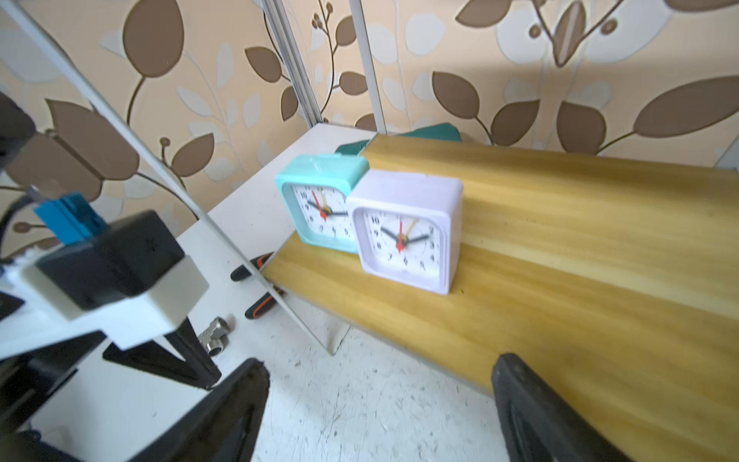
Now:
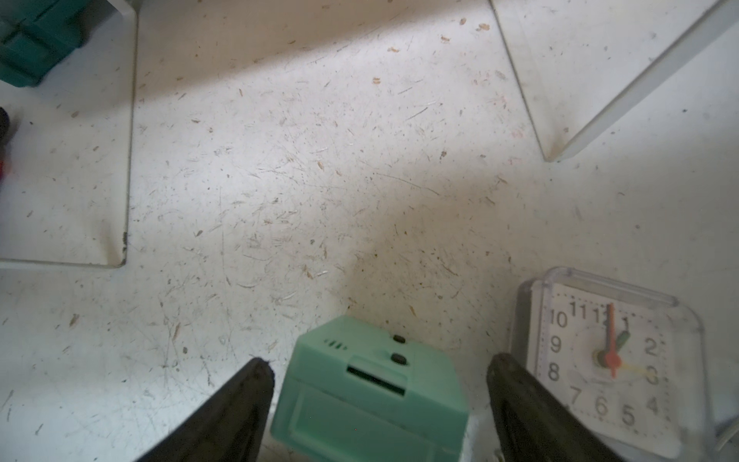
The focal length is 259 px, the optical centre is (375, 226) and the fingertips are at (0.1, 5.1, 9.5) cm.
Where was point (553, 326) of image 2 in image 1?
out of view
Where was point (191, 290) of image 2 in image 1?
[356, 400]
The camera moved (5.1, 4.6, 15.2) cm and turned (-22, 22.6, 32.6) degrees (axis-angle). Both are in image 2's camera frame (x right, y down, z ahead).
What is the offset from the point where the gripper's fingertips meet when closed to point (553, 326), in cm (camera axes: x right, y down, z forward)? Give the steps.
In image 1: out of view, so can't triangulate
Depth ≈ 13.3 cm
Right of the camera ≈ 9.1 cm
Down from the camera ≈ 4.8 cm
From the fingertips = (right, down, depth) − fingertips = (9.1, 4.8, 13.3) − (0.1, 5.1, 9.5) = (9.0, -0.3, 3.8) cm
Would closing now pinch that exact spot? no
